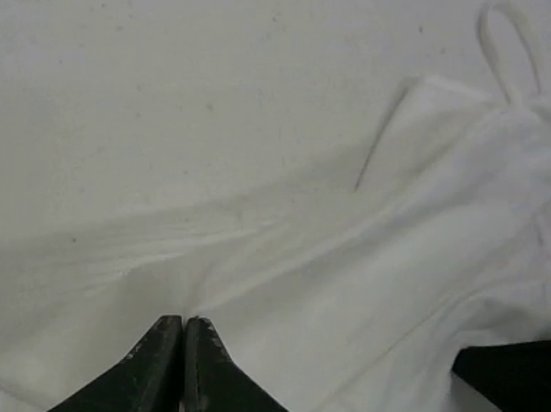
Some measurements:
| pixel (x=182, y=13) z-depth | 0.337 m |
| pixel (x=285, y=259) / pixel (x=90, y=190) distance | 0.109 m |
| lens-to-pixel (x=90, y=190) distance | 0.279 m |
